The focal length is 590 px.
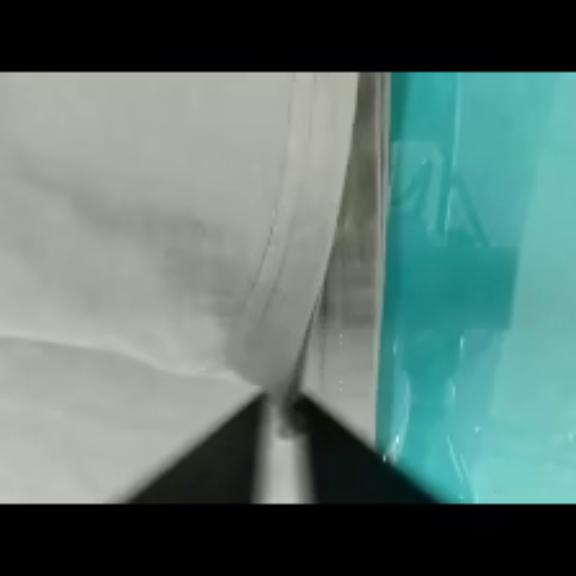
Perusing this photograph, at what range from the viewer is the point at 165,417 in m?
0.226

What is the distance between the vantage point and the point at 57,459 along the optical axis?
0.242 metres

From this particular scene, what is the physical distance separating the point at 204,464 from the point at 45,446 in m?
0.146

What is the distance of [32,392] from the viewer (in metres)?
0.232

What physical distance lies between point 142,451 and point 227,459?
0.121 metres

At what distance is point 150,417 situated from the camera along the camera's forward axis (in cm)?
22.7

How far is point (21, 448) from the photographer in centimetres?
24.2

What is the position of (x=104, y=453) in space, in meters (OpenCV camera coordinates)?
(-0.059, 0.054, 0.237)

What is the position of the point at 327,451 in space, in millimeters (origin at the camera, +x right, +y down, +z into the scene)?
(17, 29, 128)

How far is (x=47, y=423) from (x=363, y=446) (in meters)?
0.150

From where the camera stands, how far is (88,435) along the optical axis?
235 millimetres

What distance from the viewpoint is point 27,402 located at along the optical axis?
234 mm

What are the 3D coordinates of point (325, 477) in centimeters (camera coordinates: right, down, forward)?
(1.6, 3.3, 12.4)

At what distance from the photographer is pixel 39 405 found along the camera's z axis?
23.4 centimetres

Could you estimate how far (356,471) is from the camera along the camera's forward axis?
11.7 centimetres

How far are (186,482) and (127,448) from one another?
0.429 ft
